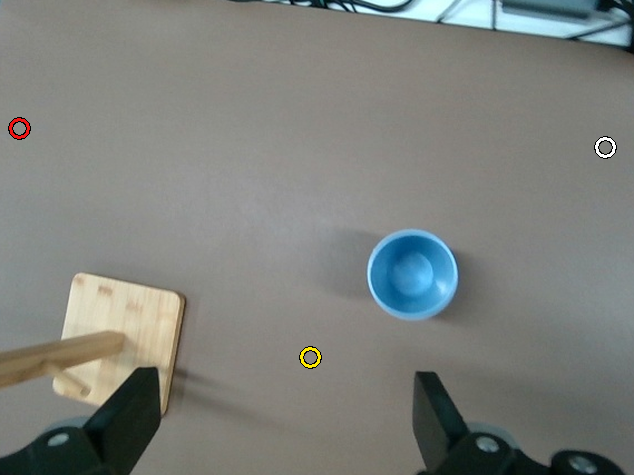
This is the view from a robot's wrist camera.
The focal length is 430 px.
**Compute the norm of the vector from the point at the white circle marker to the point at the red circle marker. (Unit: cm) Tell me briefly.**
That's roughly 75.5 cm.

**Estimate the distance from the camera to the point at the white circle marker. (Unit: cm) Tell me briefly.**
It's about 45.8 cm away.

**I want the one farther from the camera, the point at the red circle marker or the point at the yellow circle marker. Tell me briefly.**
That's the point at the red circle marker.

